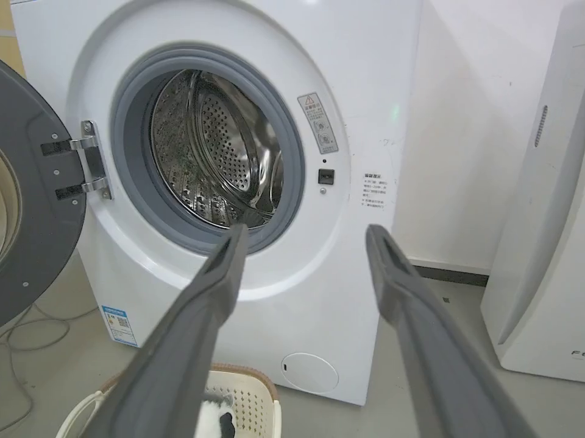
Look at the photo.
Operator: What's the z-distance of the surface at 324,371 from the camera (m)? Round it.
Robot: 0.56 m
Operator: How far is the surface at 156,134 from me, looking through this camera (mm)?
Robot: 568 mm
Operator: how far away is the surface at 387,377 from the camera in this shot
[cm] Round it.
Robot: 66 cm
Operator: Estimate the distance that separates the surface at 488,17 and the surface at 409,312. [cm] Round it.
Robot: 86 cm
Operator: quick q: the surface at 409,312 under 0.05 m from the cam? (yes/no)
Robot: no
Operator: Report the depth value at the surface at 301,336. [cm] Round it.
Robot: 54 cm
